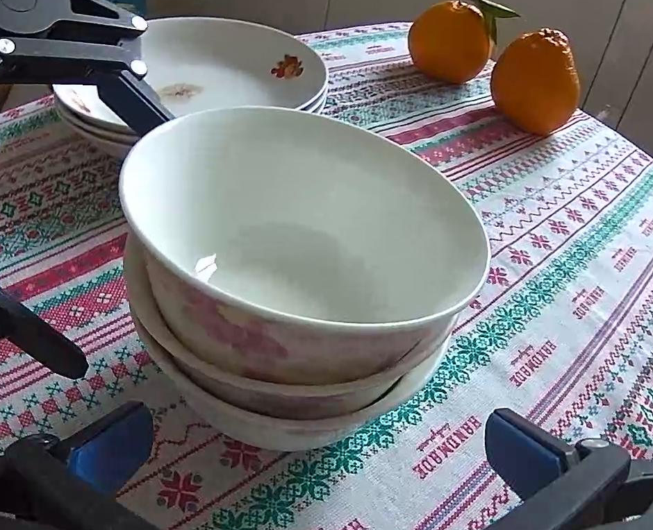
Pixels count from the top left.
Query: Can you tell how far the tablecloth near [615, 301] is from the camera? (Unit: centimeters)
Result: Approx. 28.3 centimeters
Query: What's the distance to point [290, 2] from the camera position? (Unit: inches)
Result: Approx. 55.4 inches
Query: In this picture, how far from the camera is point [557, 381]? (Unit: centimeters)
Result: Approx. 23.2 centimeters
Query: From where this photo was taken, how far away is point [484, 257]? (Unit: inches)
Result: Approx. 5.7 inches
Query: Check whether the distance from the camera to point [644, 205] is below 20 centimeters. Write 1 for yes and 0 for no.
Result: 0
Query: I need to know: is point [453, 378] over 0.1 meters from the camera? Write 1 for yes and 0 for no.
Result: 1
